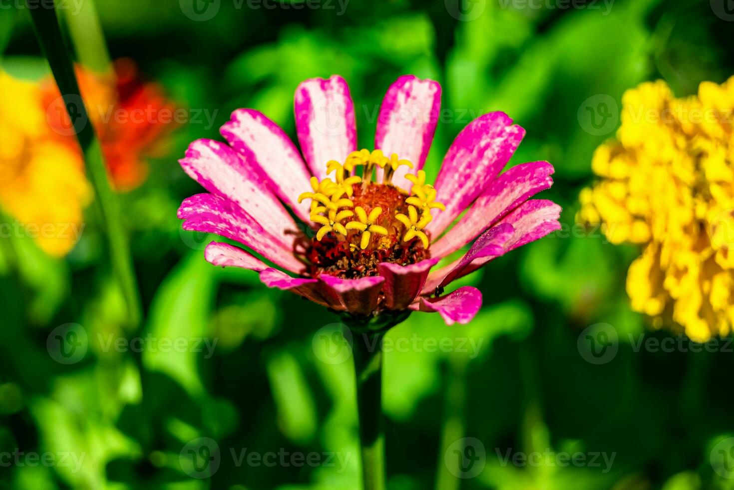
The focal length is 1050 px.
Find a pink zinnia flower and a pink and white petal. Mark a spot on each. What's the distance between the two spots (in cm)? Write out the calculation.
Pink zinnia flower: pixel (369, 202), depth ≈ 18.1 cm
Pink and white petal: pixel (265, 271), depth ≈ 15.4 cm
Difference in the image plane ≈ 1.9 cm
Depth difference = 18.1 - 15.4 = 2.7 cm
Distance = sqrt(difference in the image plane^2 + depth difference^2) = sqrt(1.9^2 + 2.7^2) = 3.3 cm
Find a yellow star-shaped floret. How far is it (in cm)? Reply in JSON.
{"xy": [367, 225], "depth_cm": 17.5}
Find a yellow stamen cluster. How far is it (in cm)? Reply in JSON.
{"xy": [370, 221], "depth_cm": 17.3}
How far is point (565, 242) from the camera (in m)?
0.254
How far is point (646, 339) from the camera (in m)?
0.249
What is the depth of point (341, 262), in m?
0.181
